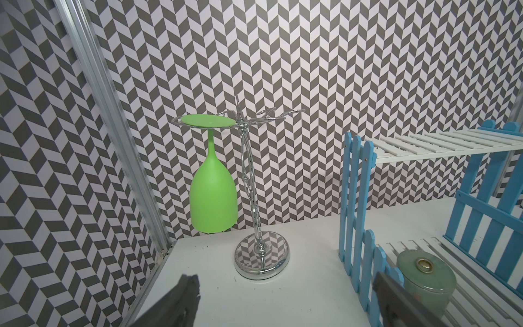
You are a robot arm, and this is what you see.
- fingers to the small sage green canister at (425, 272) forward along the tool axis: 14 centimeters
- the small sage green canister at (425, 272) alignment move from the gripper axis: Right 24 centimeters; down 18 centimeters
